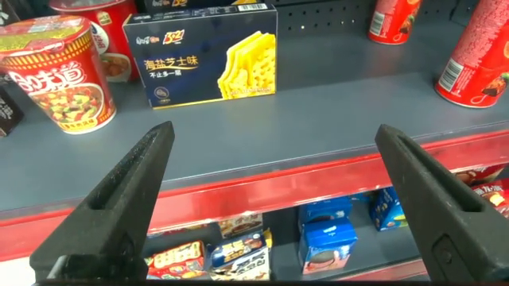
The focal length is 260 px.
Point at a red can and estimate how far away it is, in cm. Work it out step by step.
Location: (394, 15)
Edge pixels: (373, 14), (412, 25)
Size in the image = √((412 − 373)² + (25 − 14)²) = 41 px
Real size ≈ 6.3 cm
Distance = focal length × real size / size in the image = 260 × 6.3 / 41 = 40.0 cm
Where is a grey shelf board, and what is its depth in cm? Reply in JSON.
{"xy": [355, 83], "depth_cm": 36.2}
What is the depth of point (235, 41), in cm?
28.6
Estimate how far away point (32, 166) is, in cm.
26.8
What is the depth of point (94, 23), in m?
0.308
